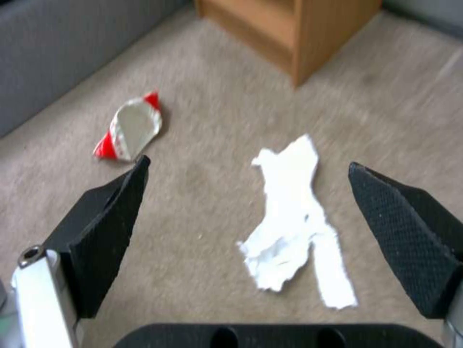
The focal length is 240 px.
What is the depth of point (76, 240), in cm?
7.4
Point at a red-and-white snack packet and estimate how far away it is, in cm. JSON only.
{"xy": [129, 126], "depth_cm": 46.4}
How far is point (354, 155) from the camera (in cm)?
40.4
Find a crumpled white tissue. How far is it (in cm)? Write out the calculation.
Location: (289, 222)
Edge pixels: (238, 245), (328, 220)
Span in the image = sqrt((328 - 238)^2 + (245 - 220)^2) = 93 px
Actual span ≈ 13.7 cm
Depth = focal length * actual span / span in the image = 240 * 13.7 / 93 = 35.4 cm
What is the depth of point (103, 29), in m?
0.635
